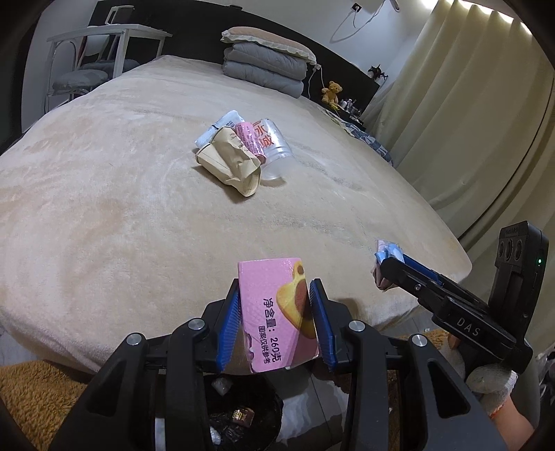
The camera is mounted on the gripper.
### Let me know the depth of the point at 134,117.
26.7 cm

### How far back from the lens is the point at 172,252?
17.4 cm

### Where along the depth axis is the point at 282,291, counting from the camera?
10.9 cm

